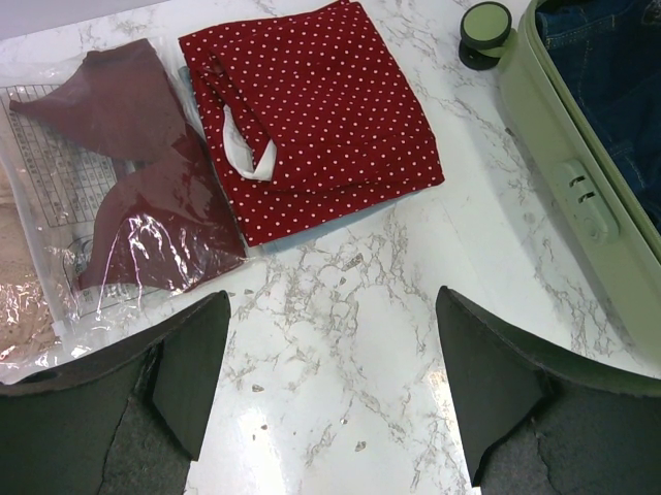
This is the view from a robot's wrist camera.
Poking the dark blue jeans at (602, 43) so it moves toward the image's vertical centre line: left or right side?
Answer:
right
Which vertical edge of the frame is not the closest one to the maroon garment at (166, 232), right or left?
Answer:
right
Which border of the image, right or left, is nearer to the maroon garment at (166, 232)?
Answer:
left
